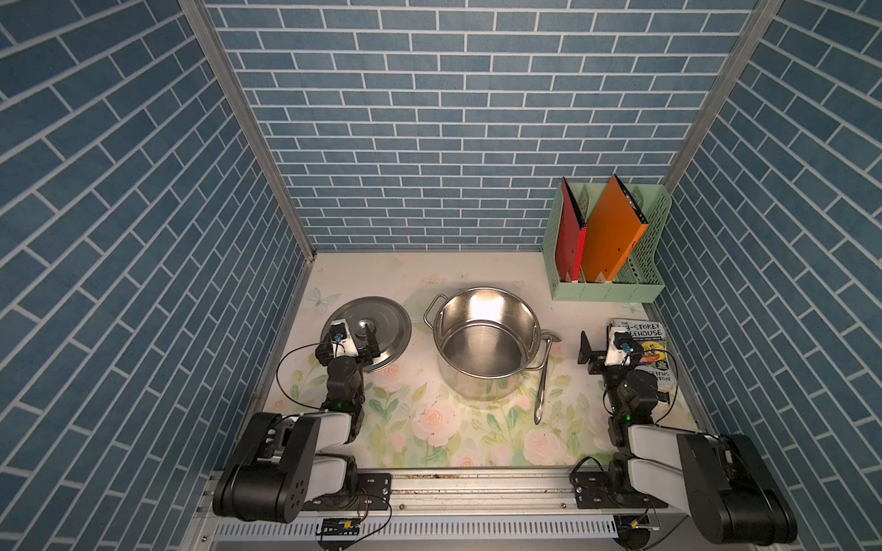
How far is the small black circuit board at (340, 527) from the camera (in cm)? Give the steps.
Edge pixels: (321, 527), (359, 527)
Real span ≈ 8.1 cm
Span in the image = 359 - 321 = 38 px
Focal length ≈ 340 px
Depth = focal length × real span / span in the image = 340 × 8.1 / 38 = 72.5 cm
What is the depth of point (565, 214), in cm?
102.0
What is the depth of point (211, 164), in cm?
77.3
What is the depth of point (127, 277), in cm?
57.0
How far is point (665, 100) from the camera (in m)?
0.87
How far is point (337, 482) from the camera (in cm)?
62.3
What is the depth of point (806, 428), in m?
0.65
